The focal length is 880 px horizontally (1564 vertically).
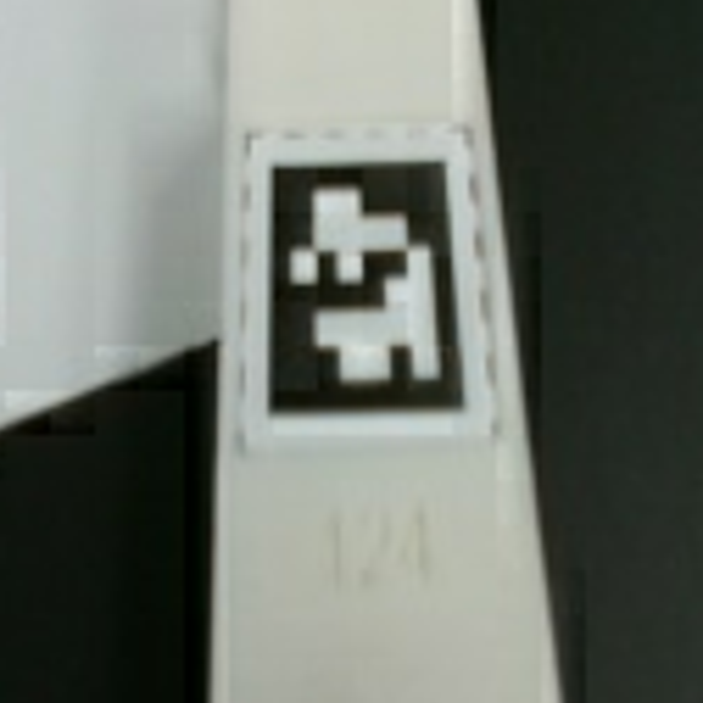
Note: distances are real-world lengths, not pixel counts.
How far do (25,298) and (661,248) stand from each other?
93mm

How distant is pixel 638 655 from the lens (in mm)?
109

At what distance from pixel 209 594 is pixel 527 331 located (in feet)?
0.164

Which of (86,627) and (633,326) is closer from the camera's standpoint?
(86,627)

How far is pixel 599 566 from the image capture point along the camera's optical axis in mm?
113

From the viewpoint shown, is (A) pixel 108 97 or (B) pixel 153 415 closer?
(B) pixel 153 415

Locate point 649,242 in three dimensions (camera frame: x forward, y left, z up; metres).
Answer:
(0.134, -0.045, 0.009)

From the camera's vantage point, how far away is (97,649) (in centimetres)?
10.5

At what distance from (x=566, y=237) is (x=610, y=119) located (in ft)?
0.057

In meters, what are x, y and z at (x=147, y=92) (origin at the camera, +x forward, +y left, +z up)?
(0.142, 0.033, 0.023)

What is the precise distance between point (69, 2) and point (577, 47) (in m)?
0.085

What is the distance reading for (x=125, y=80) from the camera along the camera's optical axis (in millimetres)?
142

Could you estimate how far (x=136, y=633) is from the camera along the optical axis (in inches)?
4.19

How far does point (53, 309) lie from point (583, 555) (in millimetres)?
75

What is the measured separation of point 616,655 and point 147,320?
6.8 centimetres

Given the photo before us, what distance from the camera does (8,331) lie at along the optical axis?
0.122 metres

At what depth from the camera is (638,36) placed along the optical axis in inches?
5.97

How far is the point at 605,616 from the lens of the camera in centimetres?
11.1

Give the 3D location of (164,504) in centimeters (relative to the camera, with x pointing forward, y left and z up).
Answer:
(11.3, 2.4, -1.1)

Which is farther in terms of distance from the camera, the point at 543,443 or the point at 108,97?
the point at 108,97

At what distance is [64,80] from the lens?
14.1cm
